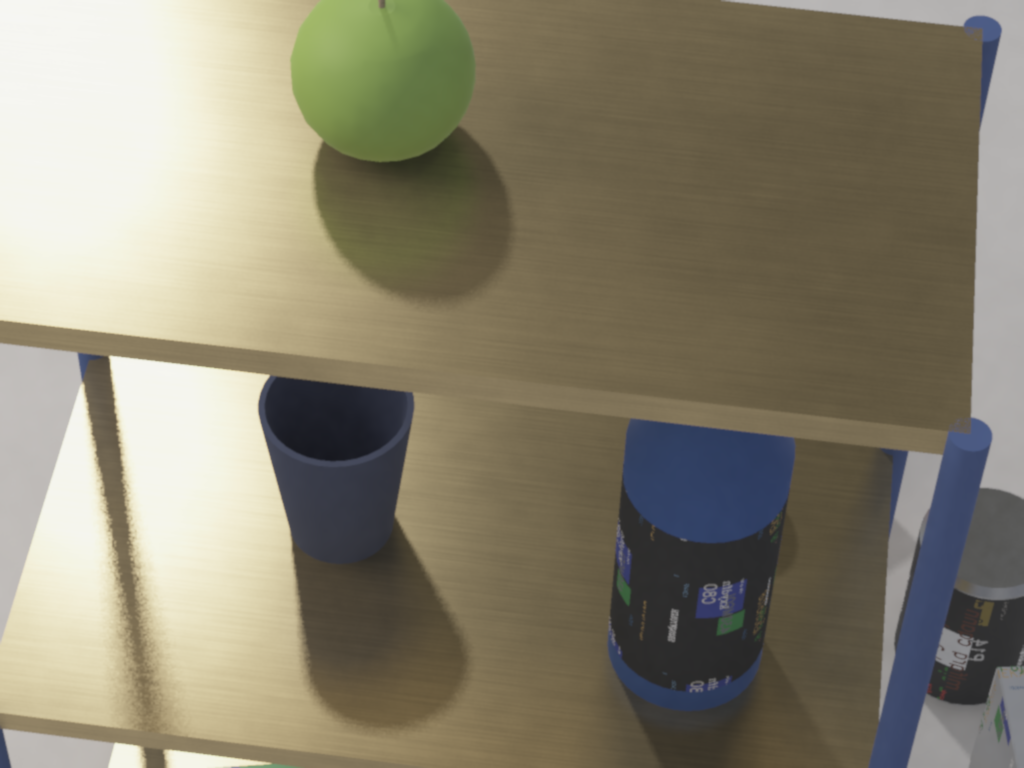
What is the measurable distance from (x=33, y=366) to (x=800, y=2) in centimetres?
59.5

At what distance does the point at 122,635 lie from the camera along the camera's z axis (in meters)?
1.157

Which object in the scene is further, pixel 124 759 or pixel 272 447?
pixel 124 759

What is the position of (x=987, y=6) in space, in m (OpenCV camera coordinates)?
(0.329, -0.261, 1.837)

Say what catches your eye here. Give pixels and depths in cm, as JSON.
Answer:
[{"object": "bottle", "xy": [695, 559], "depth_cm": 105.5}]

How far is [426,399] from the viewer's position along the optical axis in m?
1.246

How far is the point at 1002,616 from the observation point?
139.8 centimetres

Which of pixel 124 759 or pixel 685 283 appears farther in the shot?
pixel 124 759

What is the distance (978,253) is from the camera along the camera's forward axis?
1.687 metres

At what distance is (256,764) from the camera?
1.418 m

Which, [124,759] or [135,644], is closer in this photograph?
[135,644]

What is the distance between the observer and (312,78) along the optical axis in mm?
946

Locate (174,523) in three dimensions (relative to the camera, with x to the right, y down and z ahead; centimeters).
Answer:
(-15.2, 6.3, 119.7)

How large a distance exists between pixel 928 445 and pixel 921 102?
0.527 feet

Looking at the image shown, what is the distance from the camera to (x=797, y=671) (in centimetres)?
115.3

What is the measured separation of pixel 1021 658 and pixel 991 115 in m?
0.461

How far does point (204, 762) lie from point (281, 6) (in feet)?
1.719

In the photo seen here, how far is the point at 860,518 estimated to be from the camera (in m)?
1.207
